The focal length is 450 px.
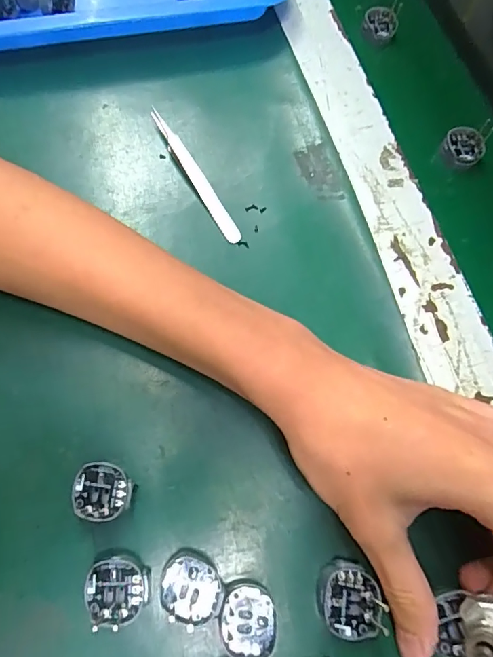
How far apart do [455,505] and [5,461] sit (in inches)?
8.12

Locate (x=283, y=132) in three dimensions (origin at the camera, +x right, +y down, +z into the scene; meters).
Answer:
(0.025, -0.138, 0.306)

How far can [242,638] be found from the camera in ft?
0.714

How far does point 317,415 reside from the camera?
203 mm

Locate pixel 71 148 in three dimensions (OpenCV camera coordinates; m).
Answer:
(-0.119, -0.123, 0.285)

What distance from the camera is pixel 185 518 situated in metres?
0.234

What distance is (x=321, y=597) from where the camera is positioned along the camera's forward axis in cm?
22.5

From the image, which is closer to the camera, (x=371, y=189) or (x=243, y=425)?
(x=243, y=425)

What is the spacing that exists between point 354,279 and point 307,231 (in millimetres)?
41

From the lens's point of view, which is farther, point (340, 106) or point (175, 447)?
point (340, 106)

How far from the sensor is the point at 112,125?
0.972 ft

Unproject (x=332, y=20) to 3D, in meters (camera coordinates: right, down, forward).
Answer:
(0.069, -0.250, 0.347)

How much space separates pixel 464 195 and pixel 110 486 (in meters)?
0.305

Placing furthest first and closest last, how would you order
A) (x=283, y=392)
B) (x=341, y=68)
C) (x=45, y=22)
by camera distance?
(x=341, y=68) → (x=45, y=22) → (x=283, y=392)

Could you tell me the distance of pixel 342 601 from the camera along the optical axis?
0.224m

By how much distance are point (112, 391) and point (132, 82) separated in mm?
225

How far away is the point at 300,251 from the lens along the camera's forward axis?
280mm

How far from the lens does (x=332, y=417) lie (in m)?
0.203

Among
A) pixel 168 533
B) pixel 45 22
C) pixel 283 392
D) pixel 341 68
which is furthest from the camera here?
pixel 341 68

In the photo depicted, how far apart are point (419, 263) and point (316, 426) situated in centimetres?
14.0

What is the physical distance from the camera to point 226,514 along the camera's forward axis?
0.236m

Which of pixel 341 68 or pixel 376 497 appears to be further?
pixel 341 68

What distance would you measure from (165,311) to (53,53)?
256 mm
